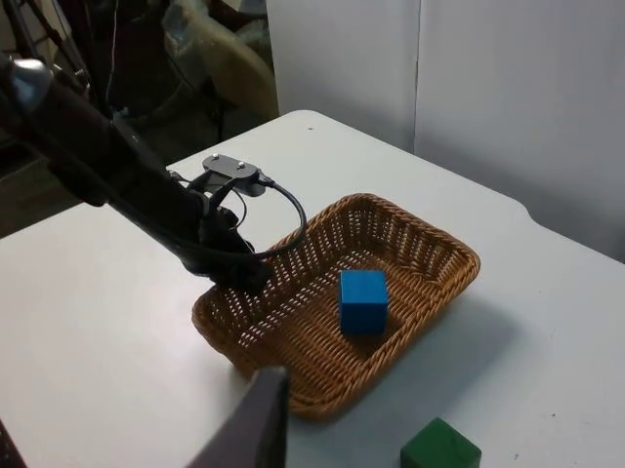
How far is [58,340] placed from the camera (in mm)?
706

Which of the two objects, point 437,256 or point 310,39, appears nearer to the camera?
point 437,256

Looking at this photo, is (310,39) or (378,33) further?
(310,39)

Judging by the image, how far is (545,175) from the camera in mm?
872

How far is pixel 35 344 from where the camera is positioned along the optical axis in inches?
27.70

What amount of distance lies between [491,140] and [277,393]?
34.97 inches

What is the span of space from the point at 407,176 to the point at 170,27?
1.437 metres

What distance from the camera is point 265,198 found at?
36.14 inches

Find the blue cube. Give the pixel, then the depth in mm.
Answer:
(363, 301), 637 mm

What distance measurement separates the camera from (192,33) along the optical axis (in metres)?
2.039

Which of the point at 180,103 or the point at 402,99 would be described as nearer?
the point at 402,99

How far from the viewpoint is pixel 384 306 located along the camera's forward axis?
2.095 ft

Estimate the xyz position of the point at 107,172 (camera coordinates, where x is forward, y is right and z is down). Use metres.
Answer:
(0.484, -0.165, -0.064)

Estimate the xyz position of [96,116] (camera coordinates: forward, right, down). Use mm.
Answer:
(459, -165, -103)

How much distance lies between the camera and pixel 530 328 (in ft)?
2.235

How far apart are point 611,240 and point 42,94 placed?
735mm

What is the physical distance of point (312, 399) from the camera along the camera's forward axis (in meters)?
0.544

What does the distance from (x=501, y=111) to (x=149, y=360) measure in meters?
0.604
